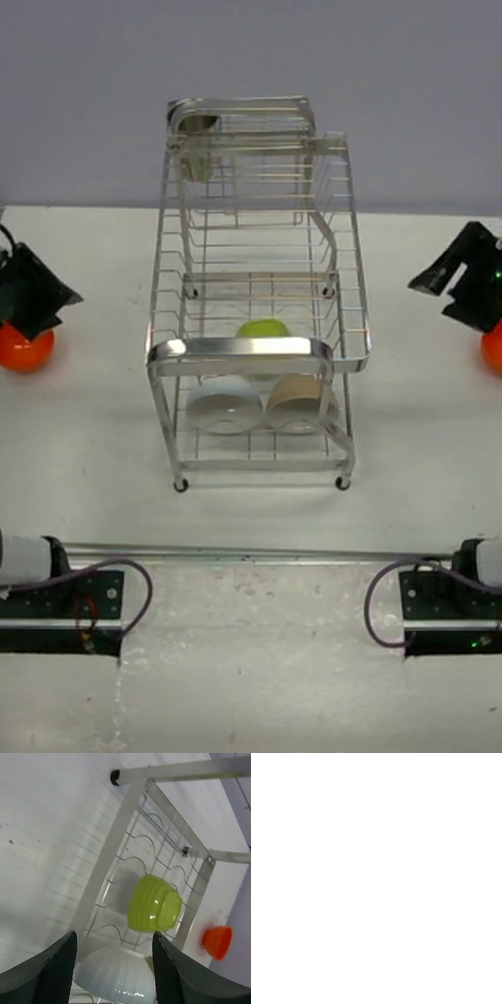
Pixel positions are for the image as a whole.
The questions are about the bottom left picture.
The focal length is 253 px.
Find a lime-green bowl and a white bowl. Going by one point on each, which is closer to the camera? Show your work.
Lime-green bowl: at (155, 903), depth ≈ 39.3 cm
White bowl: at (116, 975), depth ≈ 31.0 cm
Compare the depths: 31.0 < 39.3
Closer to the camera: white bowl
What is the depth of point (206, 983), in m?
0.074
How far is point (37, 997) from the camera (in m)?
0.082
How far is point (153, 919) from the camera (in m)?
0.396
